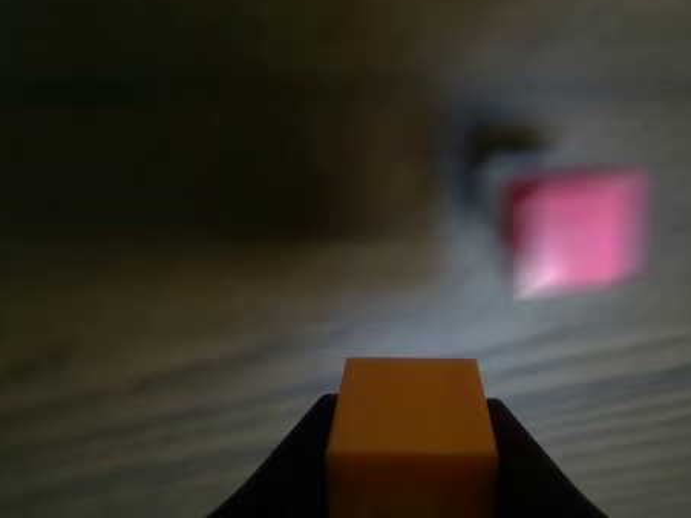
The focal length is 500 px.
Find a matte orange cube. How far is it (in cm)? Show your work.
Pixel: (412, 446)
Edge pixels: (330, 438), (494, 438)
Apparent span = 494 - 330 = 164 px
Real span: about 2.6 cm
Depth = focal length * real span / apparent span = 500 * 2.6 / 164 = 7.9 cm
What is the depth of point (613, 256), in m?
0.126
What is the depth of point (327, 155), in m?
0.162
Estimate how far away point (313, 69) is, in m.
0.155
